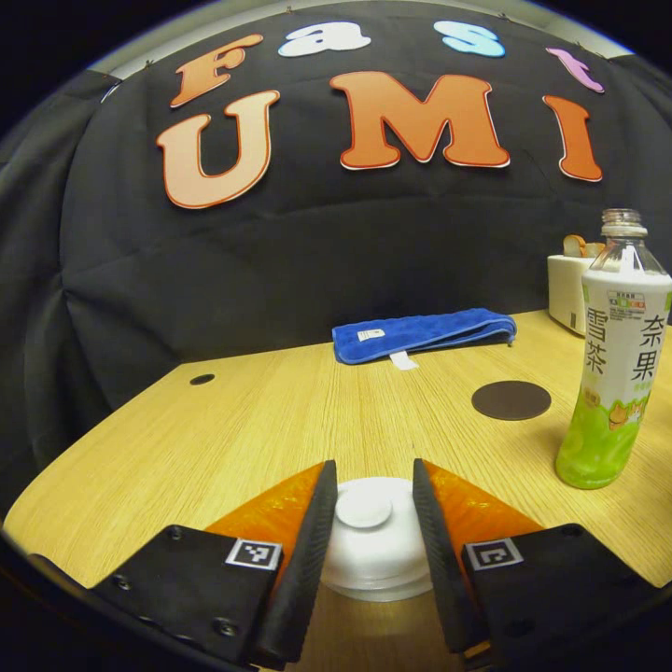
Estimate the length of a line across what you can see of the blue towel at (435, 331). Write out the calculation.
True size ≈ 34.7 cm
Opposite edges: (334, 346), (513, 321)
Apparent size = √((513 − 334)² + (346 − 321)²) = 181 px
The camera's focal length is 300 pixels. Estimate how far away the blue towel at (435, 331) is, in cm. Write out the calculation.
Depth = focal length × true size ÷ apparent size = 300 × 34.7 ÷ 181 = 57.5 cm
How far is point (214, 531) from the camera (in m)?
0.071
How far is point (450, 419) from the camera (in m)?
0.313
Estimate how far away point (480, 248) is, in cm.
56.9
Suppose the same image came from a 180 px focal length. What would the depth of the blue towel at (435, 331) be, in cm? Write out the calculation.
Depth = focal length × true size ÷ apparent size = 180 × 34.7 ÷ 181 = 34.5 cm
